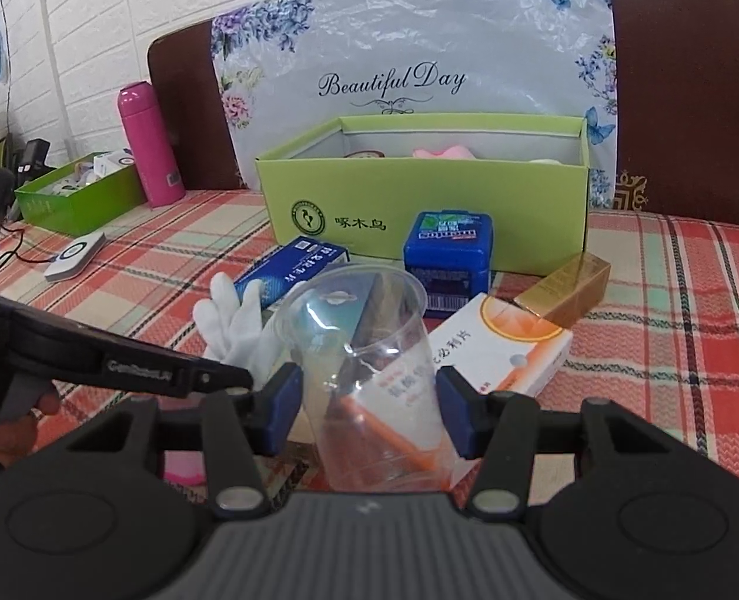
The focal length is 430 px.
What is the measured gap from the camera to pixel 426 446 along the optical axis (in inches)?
4.90

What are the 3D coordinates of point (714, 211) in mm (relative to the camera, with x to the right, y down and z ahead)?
(358, -84, 342)

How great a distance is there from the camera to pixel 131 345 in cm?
15.4

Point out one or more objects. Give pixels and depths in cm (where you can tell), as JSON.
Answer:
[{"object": "gold box", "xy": [566, 292], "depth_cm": 25.2}, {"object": "clear plastic cup", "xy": [366, 369]}, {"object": "green box", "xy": [425, 198], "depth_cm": 31.5}, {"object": "dark blue flat box", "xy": [301, 263], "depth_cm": 34.4}, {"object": "white glove", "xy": [237, 328]}, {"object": "blue square tub", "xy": [448, 251], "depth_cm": 26.2}]

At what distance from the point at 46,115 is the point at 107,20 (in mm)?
392

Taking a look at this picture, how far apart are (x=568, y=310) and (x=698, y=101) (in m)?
0.271

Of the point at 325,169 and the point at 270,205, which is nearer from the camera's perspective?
the point at 325,169

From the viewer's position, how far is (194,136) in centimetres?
58.7

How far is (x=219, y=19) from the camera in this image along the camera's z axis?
0.463 m

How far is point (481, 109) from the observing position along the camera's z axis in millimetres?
402

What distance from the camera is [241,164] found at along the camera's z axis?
574 millimetres

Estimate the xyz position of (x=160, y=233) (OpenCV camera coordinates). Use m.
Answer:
(-0.258, -0.079, 0.493)

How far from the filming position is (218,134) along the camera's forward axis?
564 mm

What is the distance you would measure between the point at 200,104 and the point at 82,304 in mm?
340

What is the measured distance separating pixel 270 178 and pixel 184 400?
0.243m

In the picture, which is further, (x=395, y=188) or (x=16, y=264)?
(x=16, y=264)

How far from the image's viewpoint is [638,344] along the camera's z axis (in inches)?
9.51

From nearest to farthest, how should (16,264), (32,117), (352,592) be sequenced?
(352,592) → (16,264) → (32,117)
